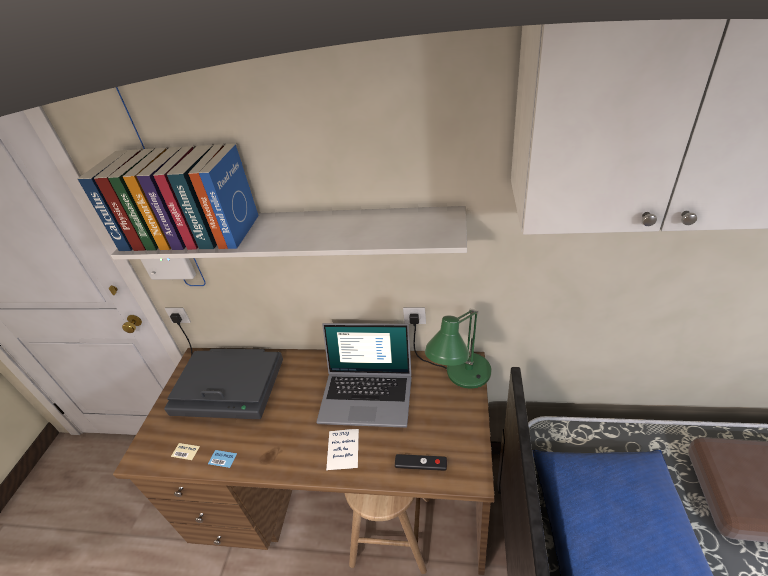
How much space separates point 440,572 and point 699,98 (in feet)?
6.272

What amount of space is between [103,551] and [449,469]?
5.830ft

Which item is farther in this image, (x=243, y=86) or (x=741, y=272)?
(x=741, y=272)

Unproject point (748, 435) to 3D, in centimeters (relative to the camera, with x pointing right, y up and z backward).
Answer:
(128.3, -51.9, -162.2)

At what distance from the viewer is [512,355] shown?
1854mm

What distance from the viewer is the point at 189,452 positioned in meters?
1.639

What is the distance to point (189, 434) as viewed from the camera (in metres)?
1.699

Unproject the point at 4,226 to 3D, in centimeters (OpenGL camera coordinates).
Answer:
(-141.9, 23.0, -172.3)

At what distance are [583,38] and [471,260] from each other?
812mm

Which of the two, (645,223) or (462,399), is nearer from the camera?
(645,223)

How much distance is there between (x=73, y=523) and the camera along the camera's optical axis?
2269 mm

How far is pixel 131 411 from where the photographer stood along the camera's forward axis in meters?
2.480

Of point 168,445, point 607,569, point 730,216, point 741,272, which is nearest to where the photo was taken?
point 730,216

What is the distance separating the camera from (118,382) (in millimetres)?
2303

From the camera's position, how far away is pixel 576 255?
4.975 feet

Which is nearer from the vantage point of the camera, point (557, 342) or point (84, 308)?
point (557, 342)

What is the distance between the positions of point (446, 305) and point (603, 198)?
76.6cm

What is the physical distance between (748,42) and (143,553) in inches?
108.26

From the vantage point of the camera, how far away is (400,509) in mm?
1705

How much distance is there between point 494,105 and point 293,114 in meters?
0.563

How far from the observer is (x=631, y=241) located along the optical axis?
4.788 ft

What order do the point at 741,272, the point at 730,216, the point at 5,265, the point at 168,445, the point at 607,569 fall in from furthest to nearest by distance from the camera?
the point at 5,265
the point at 168,445
the point at 741,272
the point at 607,569
the point at 730,216

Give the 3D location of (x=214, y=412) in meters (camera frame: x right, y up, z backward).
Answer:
(-0.631, -0.464, -1.716)
